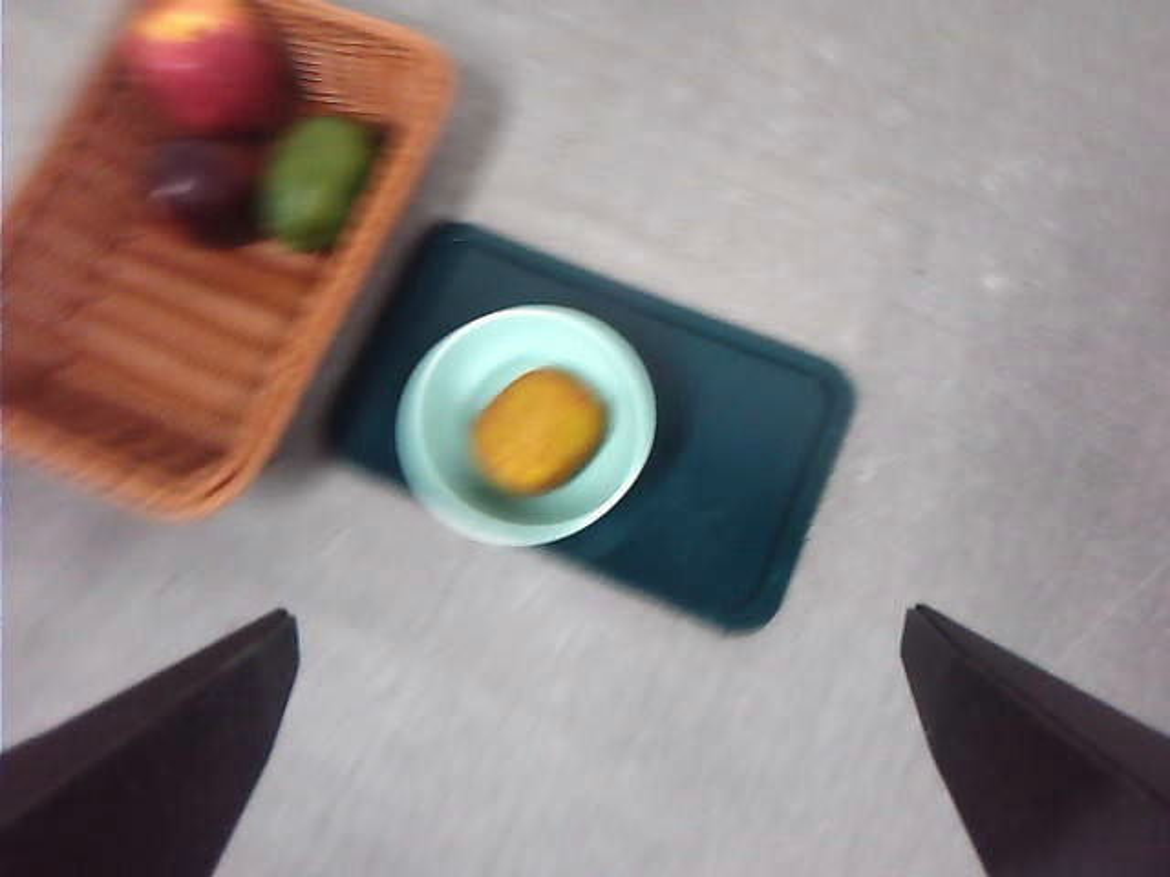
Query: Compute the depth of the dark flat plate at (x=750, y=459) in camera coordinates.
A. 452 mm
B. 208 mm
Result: A. 452 mm
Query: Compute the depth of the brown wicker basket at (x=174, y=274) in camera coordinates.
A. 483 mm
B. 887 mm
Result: A. 483 mm
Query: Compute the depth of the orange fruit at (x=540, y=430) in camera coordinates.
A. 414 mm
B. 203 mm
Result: A. 414 mm
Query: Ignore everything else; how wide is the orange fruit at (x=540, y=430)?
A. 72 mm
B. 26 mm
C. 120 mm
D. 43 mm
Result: A. 72 mm
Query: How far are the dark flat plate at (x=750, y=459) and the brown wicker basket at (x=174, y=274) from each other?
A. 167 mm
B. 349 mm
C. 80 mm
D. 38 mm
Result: B. 349 mm
